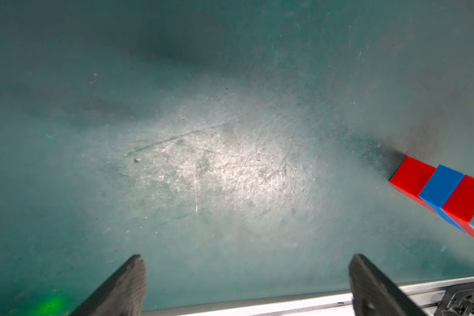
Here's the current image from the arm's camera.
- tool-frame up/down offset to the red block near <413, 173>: 4.1 cm down.
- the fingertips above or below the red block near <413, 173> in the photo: Below.
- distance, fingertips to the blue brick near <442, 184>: 18.6 cm.
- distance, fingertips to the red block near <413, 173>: 20.6 cm.
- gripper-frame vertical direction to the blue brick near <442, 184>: Down.
